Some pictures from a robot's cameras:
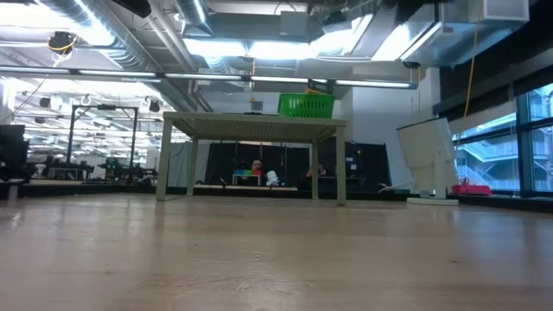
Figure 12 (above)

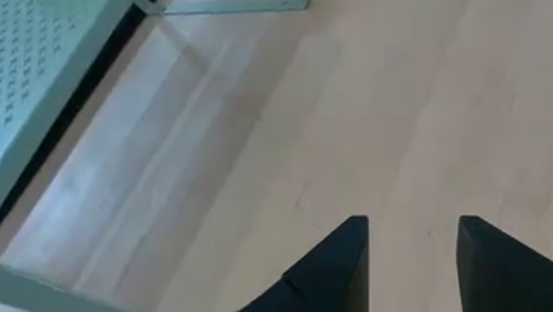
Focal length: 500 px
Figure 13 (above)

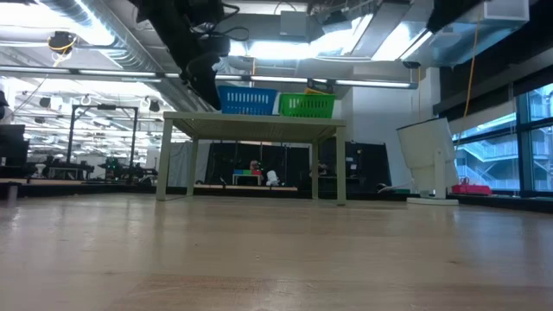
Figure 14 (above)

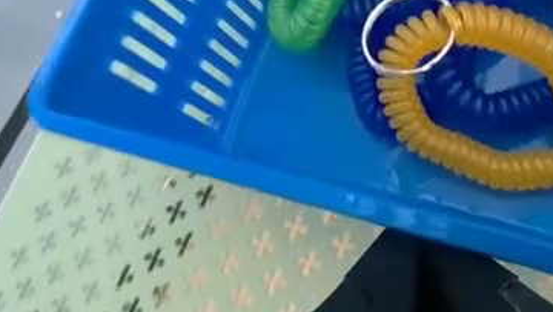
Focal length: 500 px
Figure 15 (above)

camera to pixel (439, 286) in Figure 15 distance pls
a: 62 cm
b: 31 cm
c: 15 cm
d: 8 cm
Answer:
d
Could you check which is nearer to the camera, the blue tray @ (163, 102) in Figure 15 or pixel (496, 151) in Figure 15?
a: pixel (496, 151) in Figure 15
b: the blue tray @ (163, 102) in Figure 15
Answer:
a
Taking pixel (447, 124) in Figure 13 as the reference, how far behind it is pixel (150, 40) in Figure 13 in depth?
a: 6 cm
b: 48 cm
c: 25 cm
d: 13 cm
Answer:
c
